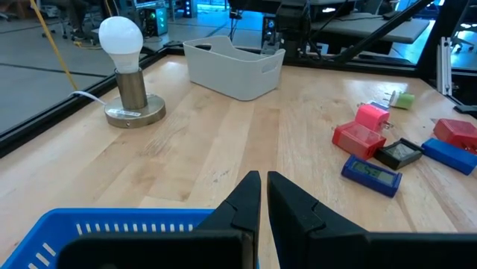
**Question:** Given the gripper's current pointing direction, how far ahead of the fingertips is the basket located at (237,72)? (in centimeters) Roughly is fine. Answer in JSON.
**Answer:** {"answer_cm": 38}

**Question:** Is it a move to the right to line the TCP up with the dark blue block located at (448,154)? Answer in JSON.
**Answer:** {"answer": true}

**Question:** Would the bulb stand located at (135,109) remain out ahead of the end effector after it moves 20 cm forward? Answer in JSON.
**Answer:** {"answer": true}

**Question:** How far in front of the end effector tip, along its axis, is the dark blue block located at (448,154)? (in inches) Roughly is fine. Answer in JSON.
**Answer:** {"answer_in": 8}

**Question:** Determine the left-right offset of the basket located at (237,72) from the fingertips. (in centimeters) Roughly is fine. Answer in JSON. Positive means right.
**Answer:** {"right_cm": -2}

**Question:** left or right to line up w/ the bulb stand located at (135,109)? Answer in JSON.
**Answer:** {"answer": "left"}

